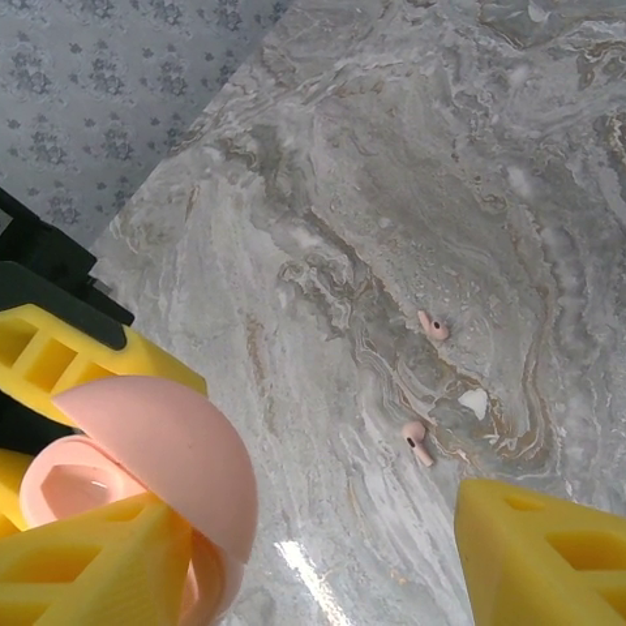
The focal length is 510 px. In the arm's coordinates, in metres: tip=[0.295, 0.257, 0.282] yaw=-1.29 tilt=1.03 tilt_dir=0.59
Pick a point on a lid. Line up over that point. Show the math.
Lid: pixel (178, 450)
Where the gripper would land: (527, 562)
Offset right in the image ≈ -0.015 m
Offset up in the image ≈ 0.007 m
Image right, in the arm's axes = (cos(yaw), sin(yaw)) = (cos(-1.29), sin(-1.29)) = (0.277, -0.961)
Image up, in the arm's axes = (-sin(yaw), cos(yaw)) = (0.961, 0.277)
Move = offset right · image right + offset up · image up = -0.015 · (0.277, -0.961) + 0.007 · (0.961, 0.277) = (0.003, 0.016) m
Goal = tip + move = (0.295, 0.257) + (0.003, 0.016) = (0.298, 0.273) m
Length of the move = √(0.003² + 0.016²) = 0.016 m
Lined up already (within 0.02 m)? 0.016 < 0.02, so yes
